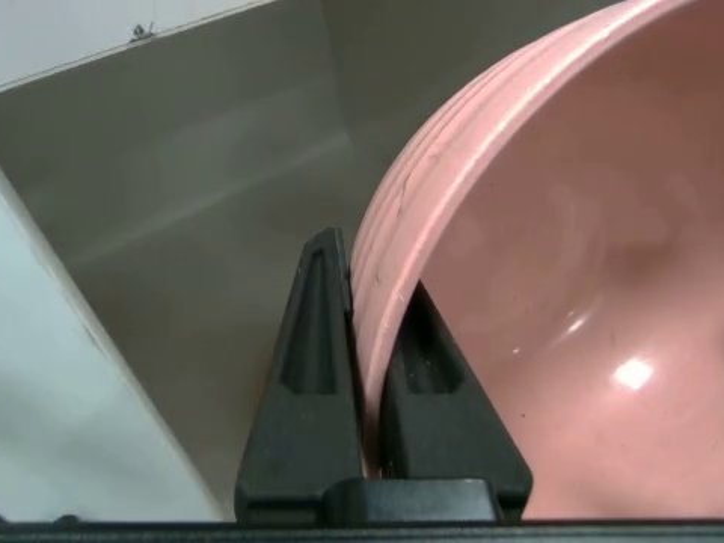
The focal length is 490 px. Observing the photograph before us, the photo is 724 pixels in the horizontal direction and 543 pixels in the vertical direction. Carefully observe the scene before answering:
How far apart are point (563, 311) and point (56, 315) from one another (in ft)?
0.48

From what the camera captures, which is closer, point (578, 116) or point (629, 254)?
point (578, 116)

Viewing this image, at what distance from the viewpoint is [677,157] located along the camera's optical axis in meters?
0.14

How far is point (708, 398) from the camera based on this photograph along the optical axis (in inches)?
6.33

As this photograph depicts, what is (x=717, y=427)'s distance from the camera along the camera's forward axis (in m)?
0.16

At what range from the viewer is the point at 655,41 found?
0.11m

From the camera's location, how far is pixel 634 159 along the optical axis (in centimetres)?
14.4

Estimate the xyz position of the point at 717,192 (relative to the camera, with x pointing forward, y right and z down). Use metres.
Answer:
(0.151, 0.102, -0.023)

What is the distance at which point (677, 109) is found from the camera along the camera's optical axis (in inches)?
5.22

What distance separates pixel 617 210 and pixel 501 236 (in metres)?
0.04

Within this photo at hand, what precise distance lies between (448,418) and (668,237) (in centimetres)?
12.2

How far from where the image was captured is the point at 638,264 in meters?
0.16

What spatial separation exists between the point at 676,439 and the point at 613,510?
0.098ft

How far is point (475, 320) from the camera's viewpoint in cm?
15.3

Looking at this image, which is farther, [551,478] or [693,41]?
[551,478]

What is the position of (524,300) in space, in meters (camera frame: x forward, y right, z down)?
(0.159, 0.050, 0.009)

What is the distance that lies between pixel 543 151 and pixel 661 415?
0.09 metres

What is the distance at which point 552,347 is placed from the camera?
16.7 cm

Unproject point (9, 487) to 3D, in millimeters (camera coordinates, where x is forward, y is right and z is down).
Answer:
(122, -92, 57)

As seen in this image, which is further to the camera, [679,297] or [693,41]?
[679,297]

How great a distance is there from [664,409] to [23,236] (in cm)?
18.6
